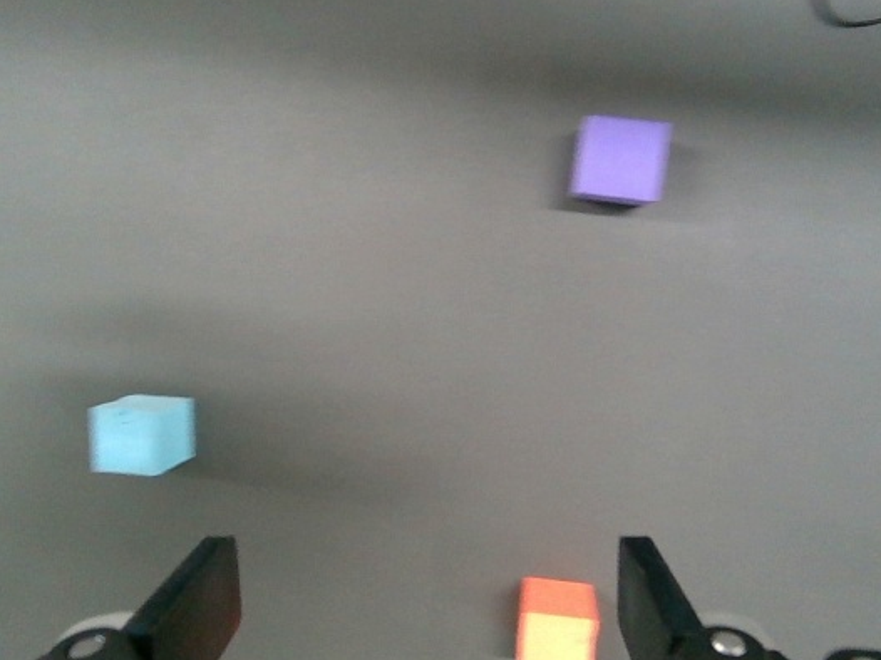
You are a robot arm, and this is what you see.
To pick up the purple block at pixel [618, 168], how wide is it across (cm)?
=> approximately 6.9 cm
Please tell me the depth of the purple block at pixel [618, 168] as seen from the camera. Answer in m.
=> approximately 0.500 m
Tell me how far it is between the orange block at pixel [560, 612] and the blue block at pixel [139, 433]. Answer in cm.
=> approximately 40.1 cm
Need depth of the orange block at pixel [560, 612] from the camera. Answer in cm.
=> approximately 55.8 cm
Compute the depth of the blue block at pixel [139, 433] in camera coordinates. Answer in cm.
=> approximately 57.2 cm
